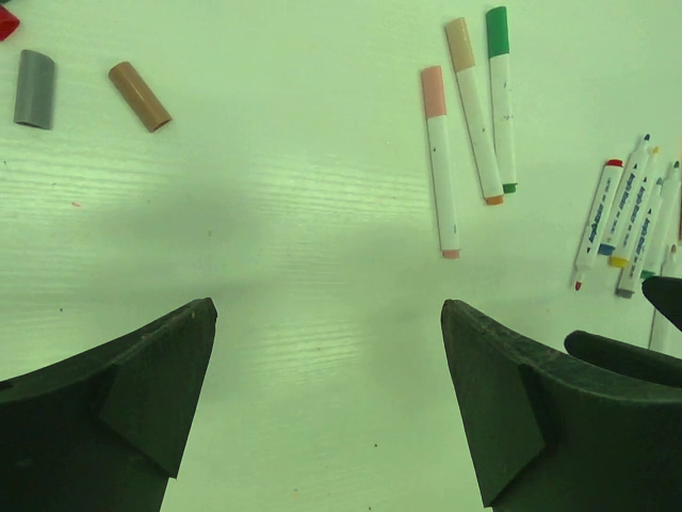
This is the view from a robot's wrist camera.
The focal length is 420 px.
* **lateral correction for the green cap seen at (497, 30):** right
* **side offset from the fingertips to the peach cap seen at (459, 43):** right: 8.0 centimetres
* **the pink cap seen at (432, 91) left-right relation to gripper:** right
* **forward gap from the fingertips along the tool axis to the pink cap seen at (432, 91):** 16.5 centimetres
